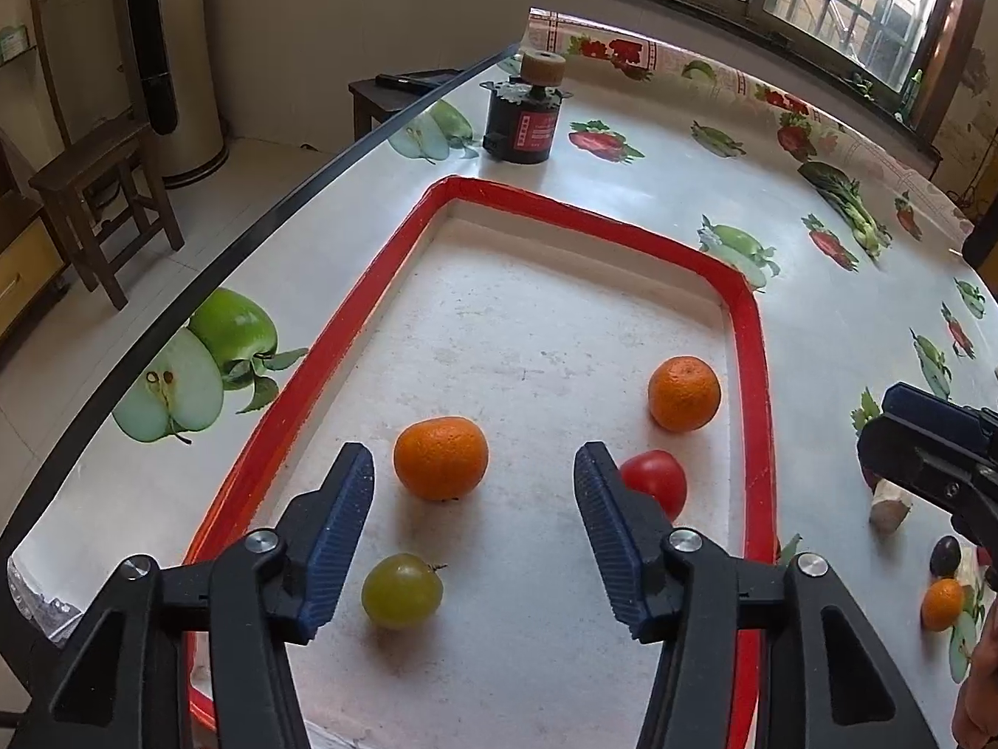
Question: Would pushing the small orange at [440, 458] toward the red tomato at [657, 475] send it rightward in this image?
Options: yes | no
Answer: yes

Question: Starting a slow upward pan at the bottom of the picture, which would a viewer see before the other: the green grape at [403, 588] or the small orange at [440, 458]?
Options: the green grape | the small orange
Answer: the green grape

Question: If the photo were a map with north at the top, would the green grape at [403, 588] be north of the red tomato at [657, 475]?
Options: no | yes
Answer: no

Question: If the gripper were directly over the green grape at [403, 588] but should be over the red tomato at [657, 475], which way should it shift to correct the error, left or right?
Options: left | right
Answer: right

